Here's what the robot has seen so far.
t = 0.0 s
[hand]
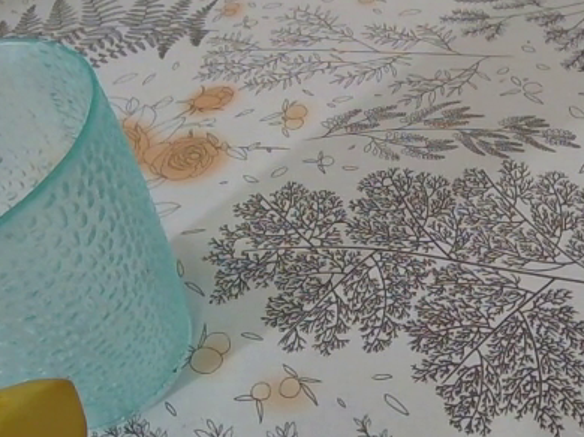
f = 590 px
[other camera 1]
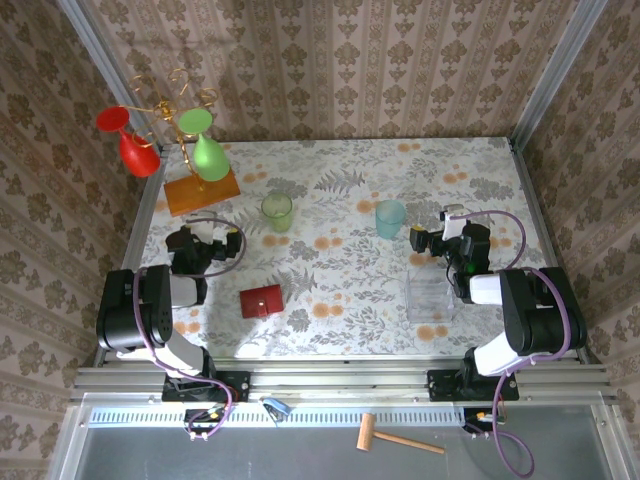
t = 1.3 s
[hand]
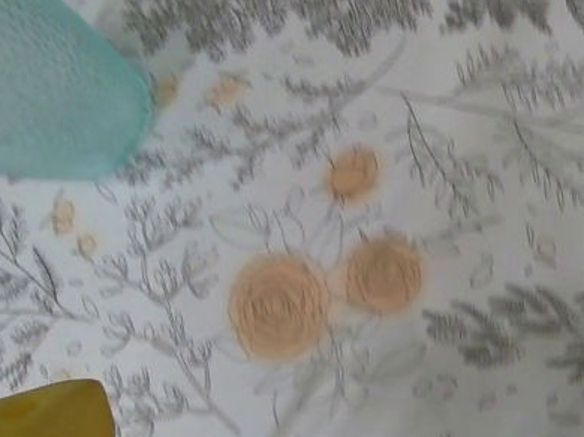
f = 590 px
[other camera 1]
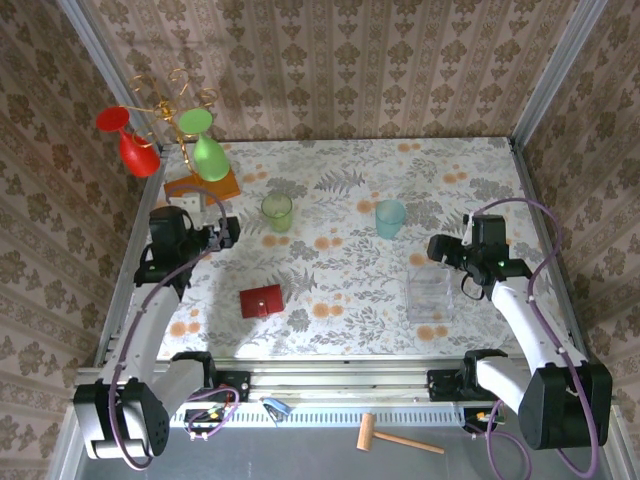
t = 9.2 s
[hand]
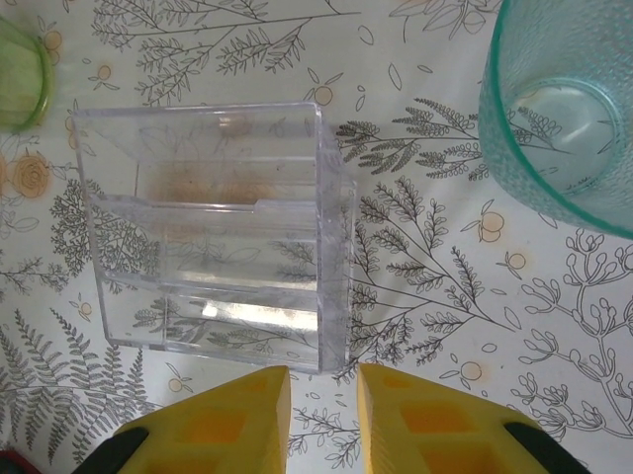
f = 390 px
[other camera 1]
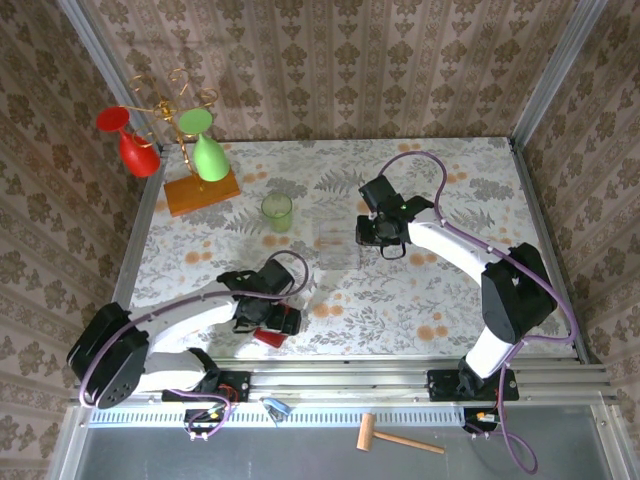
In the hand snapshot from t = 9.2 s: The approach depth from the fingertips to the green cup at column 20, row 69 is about 16.0 cm.
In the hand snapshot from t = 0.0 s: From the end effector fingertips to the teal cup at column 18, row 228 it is 7.2 cm.
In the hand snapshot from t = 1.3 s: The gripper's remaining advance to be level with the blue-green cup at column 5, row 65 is 9.6 cm.
